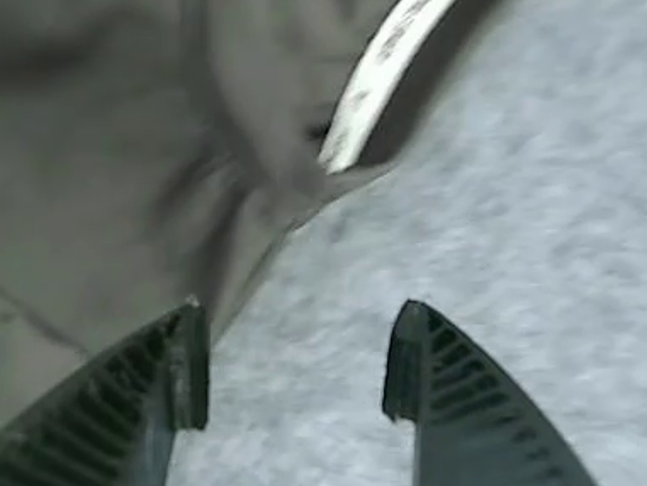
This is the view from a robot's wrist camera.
Operator: Work out how far point (284, 325) is from the shirt at (5, 87). Measure in millimeters. Tell me briefly.
Robot: It's about 93 millimeters.
Operator: From this vantage point, how far off is the shirt at (5, 87)? Measure in millimeters. Tell me briefly.
Robot: Roughly 190 millimeters from the viewpoint.
Operator: So how far away from us is point (157, 29) in this picture? Measure in millimeters. Tell me briefly.
Robot: Roughly 188 millimeters from the viewpoint.
Operator: what is distance between point (230, 345) and point (311, 412)
Measure in millimeters. Tell me briefly.
Robot: Around 27 millimeters, point to point.
Operator: Identify the one closer to the camera: point (528, 464) or point (284, 325). Tell me briefly.
Robot: Point (528, 464), by the look of it.
Operator: Point (230, 345) is less than 100 millimeters from camera, true? Answer yes or no.
Robot: No.
Operator: depth from camera for point (311, 412)
Measure in millimeters. Tell me briefly.
Robot: I'd estimate 201 millimeters.
Operator: Does point (342, 274) fall at a range of less than 100 millimeters from the camera? Answer yes or no.
Robot: No.
